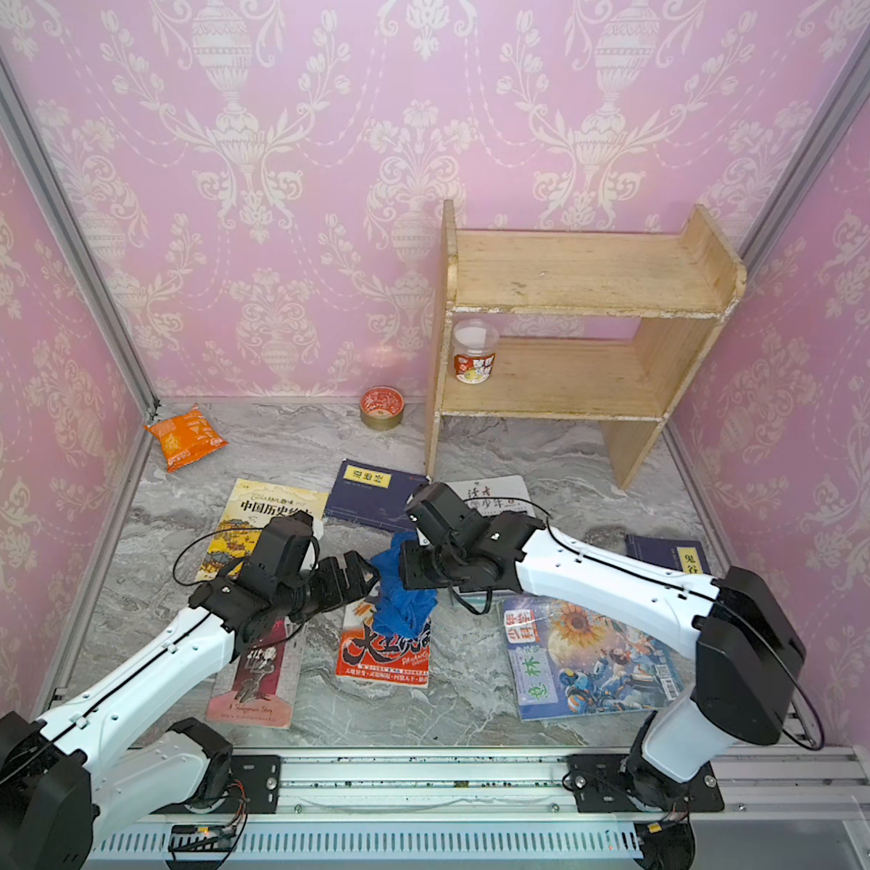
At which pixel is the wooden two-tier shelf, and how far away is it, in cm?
(678, 287), 78.8 cm
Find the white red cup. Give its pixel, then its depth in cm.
(475, 342), 94.5 cm
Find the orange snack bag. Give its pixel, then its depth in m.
(185, 440), 1.112 m
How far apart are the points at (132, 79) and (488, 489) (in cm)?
89.6
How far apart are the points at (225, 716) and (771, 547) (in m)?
0.961
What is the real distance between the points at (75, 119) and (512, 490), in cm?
97.1
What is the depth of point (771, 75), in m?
0.775
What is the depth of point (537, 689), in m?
0.819
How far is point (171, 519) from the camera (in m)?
1.032
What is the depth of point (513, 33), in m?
0.742
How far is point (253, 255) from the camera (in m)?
1.001
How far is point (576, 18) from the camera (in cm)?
73.0
